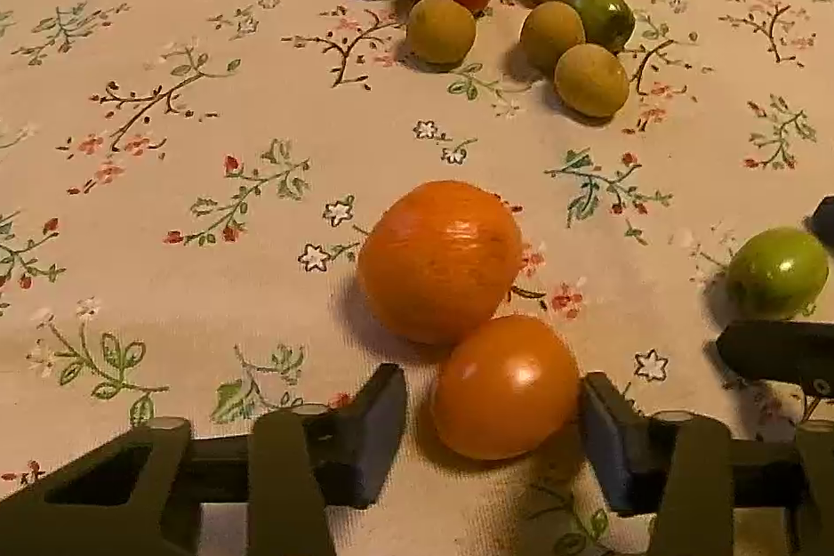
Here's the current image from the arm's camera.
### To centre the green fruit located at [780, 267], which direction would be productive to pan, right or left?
right

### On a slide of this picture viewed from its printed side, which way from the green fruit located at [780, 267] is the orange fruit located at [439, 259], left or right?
left

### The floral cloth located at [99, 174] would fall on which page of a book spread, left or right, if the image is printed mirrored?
right

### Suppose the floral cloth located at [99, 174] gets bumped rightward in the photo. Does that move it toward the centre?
yes

